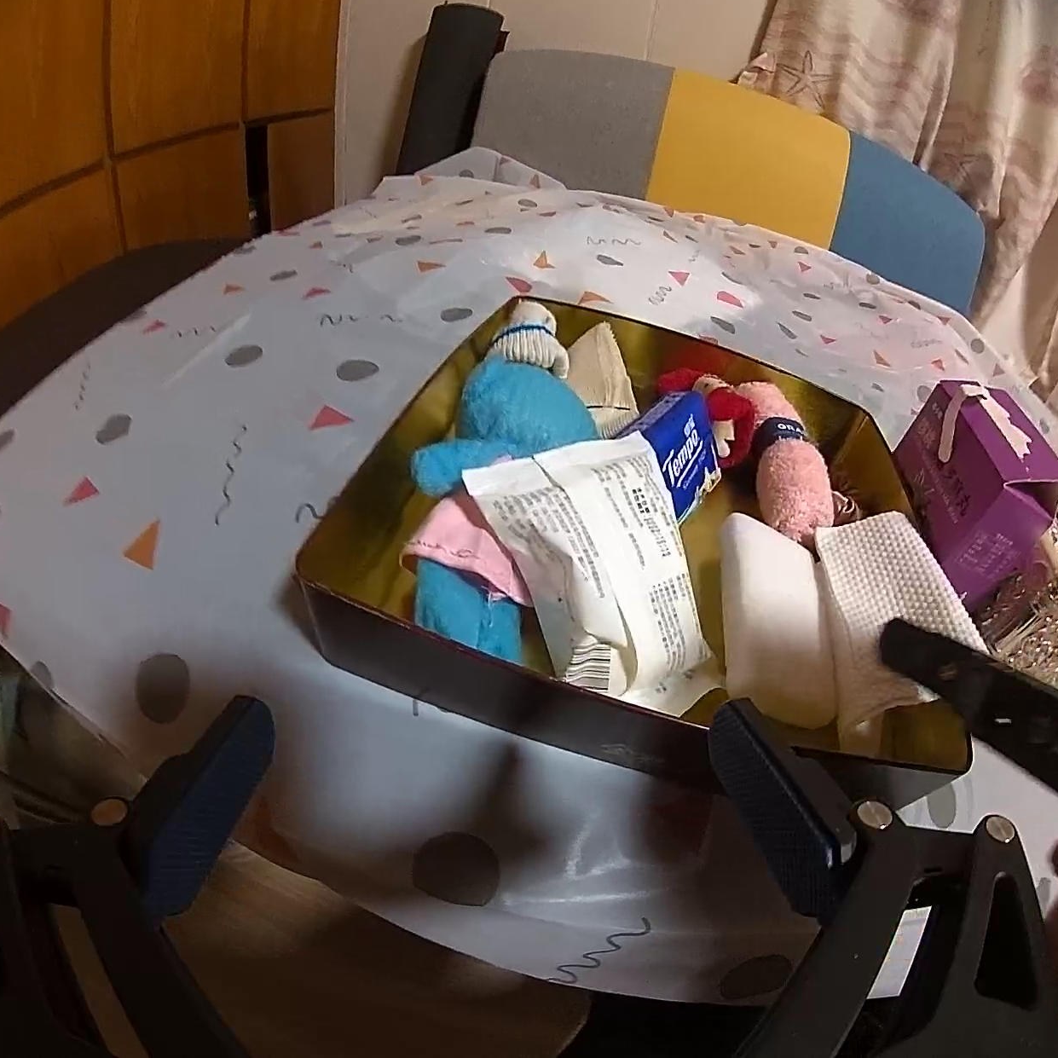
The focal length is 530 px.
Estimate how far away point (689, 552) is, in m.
0.265
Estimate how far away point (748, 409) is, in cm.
27.3
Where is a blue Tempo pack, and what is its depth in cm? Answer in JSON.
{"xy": [676, 428], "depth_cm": 23.8}
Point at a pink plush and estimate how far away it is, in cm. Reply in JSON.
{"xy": [790, 475], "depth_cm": 24.9}
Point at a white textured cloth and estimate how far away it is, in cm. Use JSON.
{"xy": [880, 570], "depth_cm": 20.9}
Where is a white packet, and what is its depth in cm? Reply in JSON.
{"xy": [581, 517], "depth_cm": 19.1}
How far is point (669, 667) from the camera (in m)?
0.189
